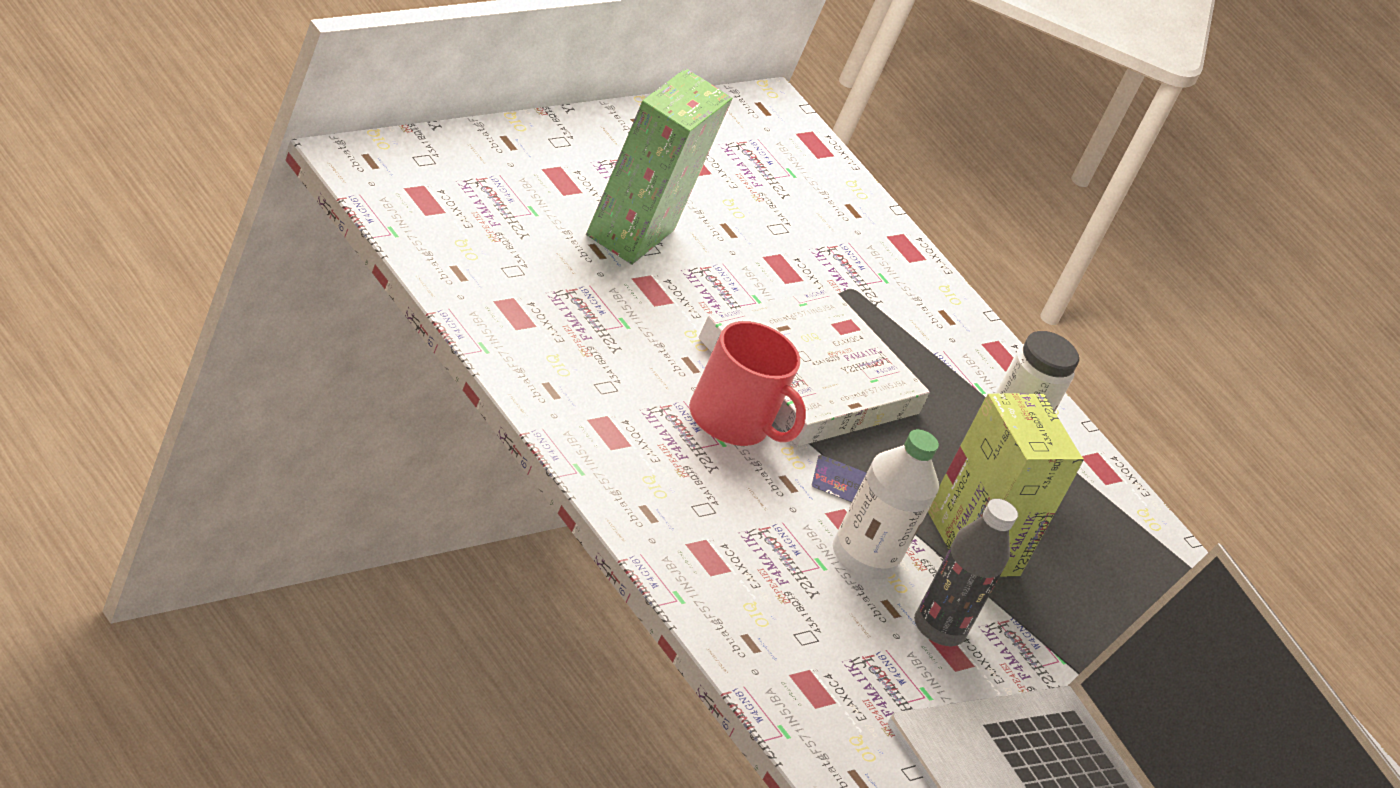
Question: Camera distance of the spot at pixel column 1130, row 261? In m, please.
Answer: 5.66

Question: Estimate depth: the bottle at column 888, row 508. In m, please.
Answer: 3.68

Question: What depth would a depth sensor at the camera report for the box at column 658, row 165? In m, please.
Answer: 3.91

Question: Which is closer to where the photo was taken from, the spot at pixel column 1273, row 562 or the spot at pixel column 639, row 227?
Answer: spot at pixel column 639, row 227

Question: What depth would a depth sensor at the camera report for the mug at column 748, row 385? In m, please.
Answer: 3.77

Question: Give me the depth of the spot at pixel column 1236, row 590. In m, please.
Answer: 3.62

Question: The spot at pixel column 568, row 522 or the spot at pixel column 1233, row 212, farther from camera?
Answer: spot at pixel column 1233, row 212

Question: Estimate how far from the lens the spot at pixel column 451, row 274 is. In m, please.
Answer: 3.86

